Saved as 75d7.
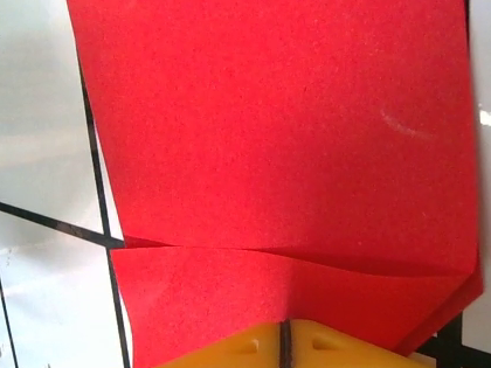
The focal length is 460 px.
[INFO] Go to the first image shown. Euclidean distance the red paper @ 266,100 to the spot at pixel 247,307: 5 cm
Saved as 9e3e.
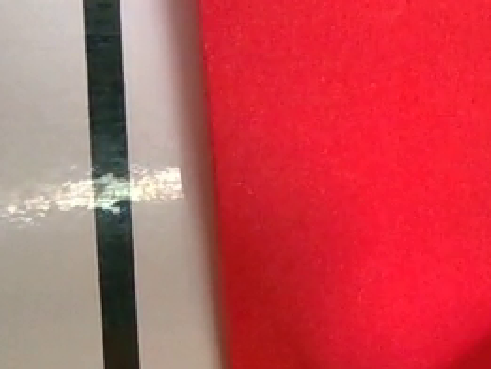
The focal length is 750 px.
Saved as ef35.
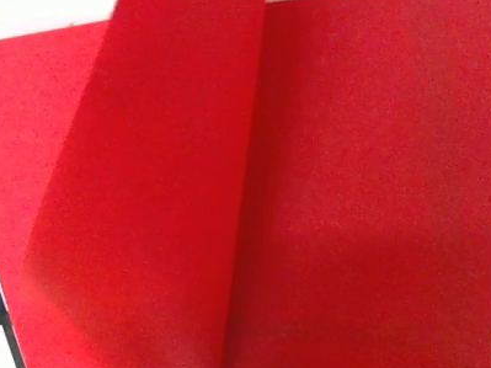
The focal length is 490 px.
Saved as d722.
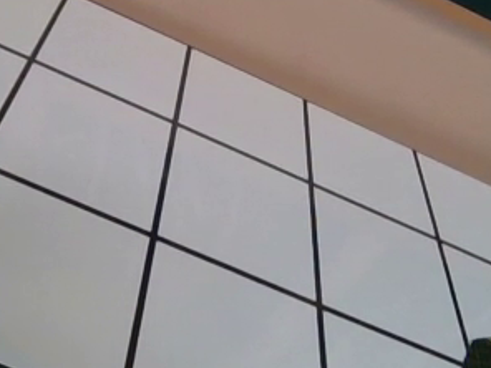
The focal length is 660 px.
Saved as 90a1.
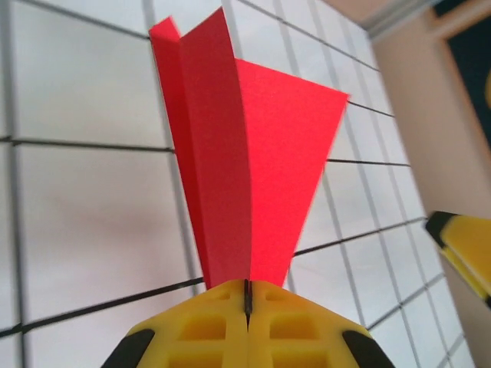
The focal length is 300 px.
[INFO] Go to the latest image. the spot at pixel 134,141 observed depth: 22 cm
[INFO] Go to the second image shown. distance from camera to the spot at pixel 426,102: 10 cm
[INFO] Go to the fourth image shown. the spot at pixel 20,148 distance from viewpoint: 34 cm
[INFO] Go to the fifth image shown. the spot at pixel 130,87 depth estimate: 23 cm
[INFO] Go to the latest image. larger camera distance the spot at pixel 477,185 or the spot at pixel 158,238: the spot at pixel 477,185
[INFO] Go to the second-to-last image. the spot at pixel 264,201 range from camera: 41 cm
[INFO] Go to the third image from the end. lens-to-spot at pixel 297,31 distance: 7 cm
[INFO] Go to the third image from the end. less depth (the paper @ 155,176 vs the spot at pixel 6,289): the paper @ 155,176
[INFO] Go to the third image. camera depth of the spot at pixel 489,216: 7 cm
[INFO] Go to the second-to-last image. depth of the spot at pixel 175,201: 37 cm
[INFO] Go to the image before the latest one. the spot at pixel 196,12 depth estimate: 49 cm
